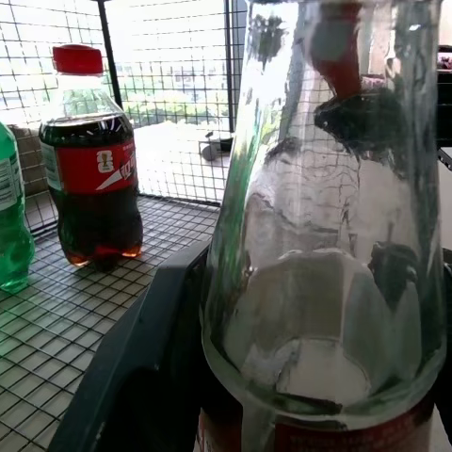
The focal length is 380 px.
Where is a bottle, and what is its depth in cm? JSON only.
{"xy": [88, 143], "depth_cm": 24.5}
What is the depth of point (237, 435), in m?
0.06
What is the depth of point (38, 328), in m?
0.23
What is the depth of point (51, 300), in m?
0.25
